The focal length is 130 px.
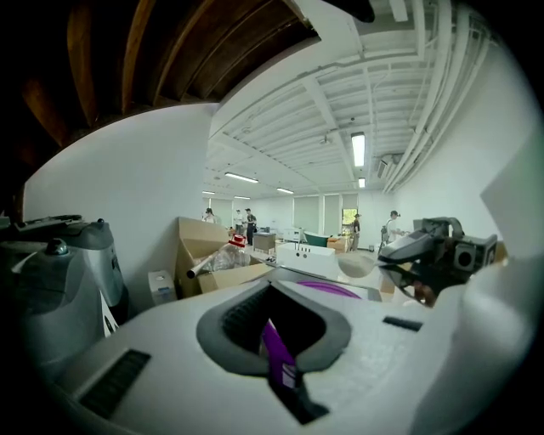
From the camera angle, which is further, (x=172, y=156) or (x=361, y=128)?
(x=361, y=128)

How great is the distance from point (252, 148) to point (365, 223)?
449.6 cm

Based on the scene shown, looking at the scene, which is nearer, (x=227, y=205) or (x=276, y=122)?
(x=276, y=122)

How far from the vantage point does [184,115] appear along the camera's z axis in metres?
0.95

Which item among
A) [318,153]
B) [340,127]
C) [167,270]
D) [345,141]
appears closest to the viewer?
[167,270]

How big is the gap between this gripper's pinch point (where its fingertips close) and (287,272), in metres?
0.60

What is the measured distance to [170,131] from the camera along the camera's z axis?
0.88 m

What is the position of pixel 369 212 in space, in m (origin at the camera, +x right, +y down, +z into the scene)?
(3.624, -0.170, 4.001)

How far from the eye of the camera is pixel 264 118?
5.330 ft

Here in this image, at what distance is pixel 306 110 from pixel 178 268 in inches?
90.76

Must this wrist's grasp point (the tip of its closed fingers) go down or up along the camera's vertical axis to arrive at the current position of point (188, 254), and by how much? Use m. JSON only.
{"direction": "down", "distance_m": 0.182}

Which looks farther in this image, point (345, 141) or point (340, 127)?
point (345, 141)

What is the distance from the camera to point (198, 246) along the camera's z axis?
1.07 meters

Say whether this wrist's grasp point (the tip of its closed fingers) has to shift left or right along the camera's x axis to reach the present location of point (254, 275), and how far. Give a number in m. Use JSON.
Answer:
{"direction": "left", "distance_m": 0.107}

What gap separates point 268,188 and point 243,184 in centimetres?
93.3

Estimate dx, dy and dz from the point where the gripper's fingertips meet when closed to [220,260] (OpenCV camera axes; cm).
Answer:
(-34.2, 23.7, 69.9)

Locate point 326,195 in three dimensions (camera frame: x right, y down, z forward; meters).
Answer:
(2.164, -0.828, 4.618)

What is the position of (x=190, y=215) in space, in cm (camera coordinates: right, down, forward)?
(-80.2, -2.1, 117.8)

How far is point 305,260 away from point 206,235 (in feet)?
8.17

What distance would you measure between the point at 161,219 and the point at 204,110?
1.28 metres

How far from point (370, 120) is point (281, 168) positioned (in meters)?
2.48

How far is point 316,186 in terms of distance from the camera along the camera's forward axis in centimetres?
457.7

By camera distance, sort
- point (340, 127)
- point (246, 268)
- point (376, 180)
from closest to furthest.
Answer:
point (246, 268), point (340, 127), point (376, 180)

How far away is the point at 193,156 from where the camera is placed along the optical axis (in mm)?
1138

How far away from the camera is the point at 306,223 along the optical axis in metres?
4.83

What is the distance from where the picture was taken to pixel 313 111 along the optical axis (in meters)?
1.42

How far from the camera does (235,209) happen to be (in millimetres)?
4996
